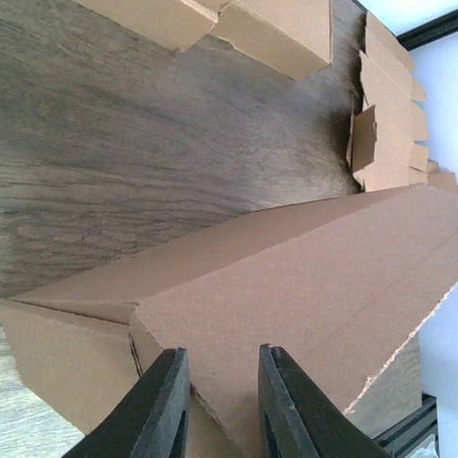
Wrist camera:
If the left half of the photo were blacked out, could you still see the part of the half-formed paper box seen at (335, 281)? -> yes
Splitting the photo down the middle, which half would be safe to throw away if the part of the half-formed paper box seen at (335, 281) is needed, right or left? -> left
